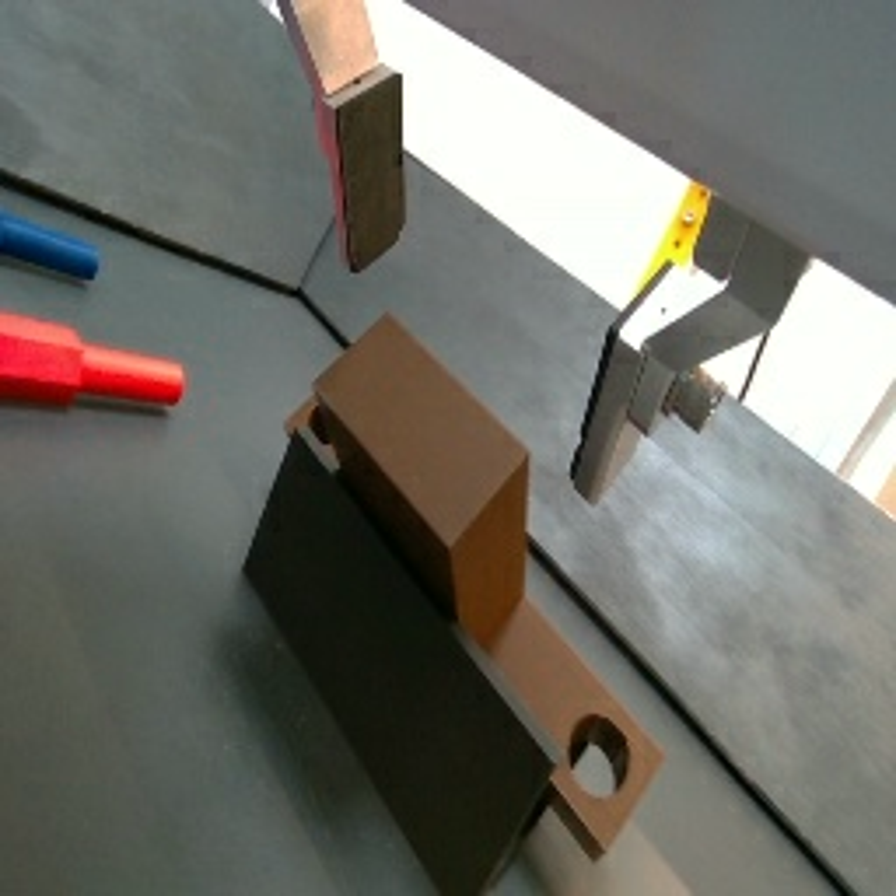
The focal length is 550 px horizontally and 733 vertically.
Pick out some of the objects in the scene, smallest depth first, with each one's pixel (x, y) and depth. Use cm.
brown block: [414, 446]; 14.9 cm
black rectangular block: [456, 764]; 15.6 cm
brown block: [572, 705]; 18.3 cm
red plastic peg: [40, 362]; 20.1 cm
blue cylinder: [29, 243]; 27.0 cm

